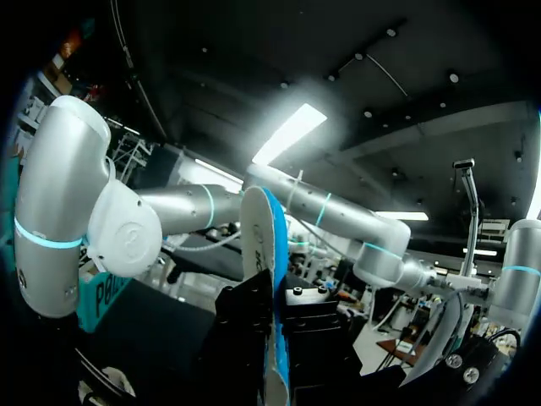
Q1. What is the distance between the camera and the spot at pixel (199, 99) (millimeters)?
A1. 2618 millimeters

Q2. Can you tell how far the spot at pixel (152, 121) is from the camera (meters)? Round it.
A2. 3.24 meters

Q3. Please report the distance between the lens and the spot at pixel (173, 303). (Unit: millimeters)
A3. 555 millimeters

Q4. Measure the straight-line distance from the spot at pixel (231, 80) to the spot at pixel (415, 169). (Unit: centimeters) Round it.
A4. 318 centimeters

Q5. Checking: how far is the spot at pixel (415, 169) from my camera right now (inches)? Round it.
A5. 87 inches

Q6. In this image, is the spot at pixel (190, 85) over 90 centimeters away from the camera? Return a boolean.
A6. True

